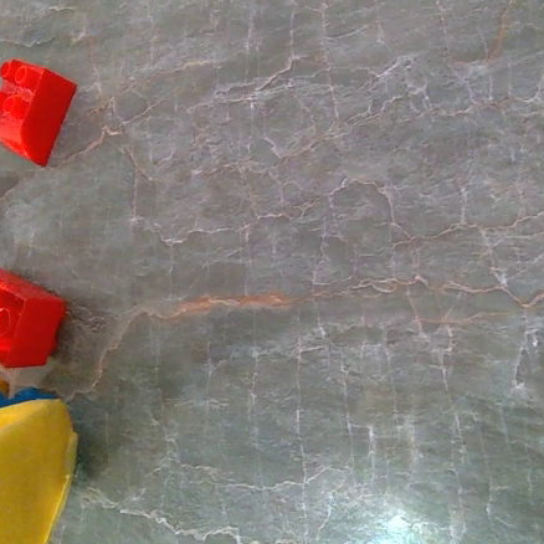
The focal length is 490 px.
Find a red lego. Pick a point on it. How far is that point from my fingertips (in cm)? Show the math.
Where the fingertips would meet: at (316, 424), depth: about 9.3 cm
Red lego: at (31, 102), depth: about 24.1 cm
Forward = object depth - fingertip depth = 24.1 - 9.3 = 14.8 cm
Right of the fingertips: about -14.2 cm
Down from the fingertips: about -10.5 cm
Total distance = sqrt(forward^2 + right^2 + down^2) = sqrt(14.8^2 + (-14.2)^2 + (-10.5)^2) = 23.0 cm
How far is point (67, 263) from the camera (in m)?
0.236
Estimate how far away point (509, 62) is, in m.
0.157
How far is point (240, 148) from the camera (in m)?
0.200
